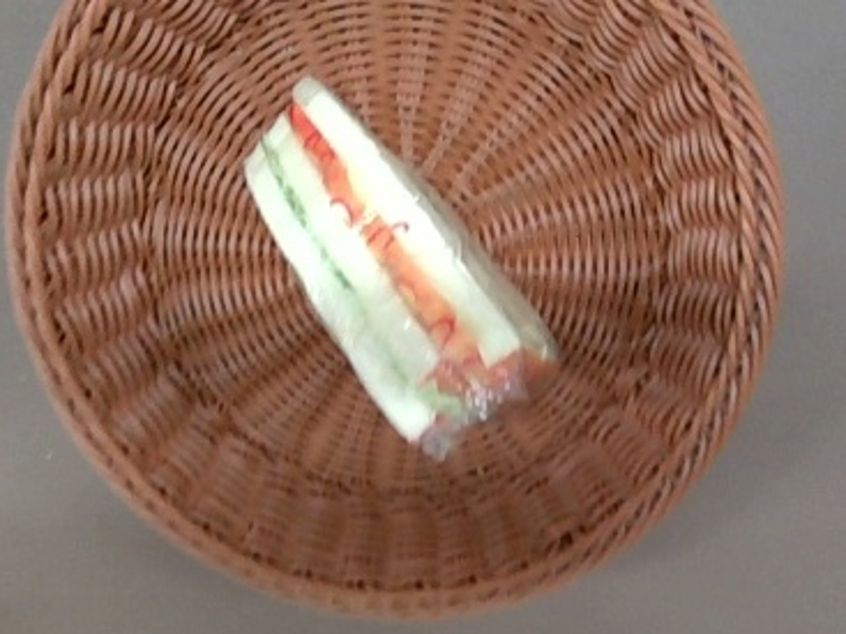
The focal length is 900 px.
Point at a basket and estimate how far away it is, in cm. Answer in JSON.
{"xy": [157, 453], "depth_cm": 37.5}
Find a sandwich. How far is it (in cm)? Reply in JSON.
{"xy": [390, 266], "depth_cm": 29.0}
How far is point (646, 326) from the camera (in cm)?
38.2
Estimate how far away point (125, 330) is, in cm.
37.4
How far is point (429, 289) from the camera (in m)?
0.282
